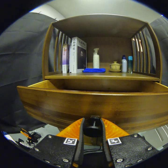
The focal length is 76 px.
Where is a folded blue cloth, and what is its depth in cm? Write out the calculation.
Location: (94, 70)
Edge pixels: (83, 70), (105, 70)
Span in pixels = 105 - 83 = 22 px
True span ≈ 14.0 cm
Distance from the camera = focal length × true span / span in pixels = 76 × 14.0 / 22 = 48.4 cm
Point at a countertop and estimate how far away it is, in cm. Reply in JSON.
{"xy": [141, 77], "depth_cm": 26.2}
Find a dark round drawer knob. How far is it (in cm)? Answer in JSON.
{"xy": [92, 130], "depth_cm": 10.7}
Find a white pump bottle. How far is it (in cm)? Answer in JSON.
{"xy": [96, 58], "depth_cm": 49.3}
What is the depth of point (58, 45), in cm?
39.3
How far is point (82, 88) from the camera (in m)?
0.462
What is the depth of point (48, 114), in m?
0.169
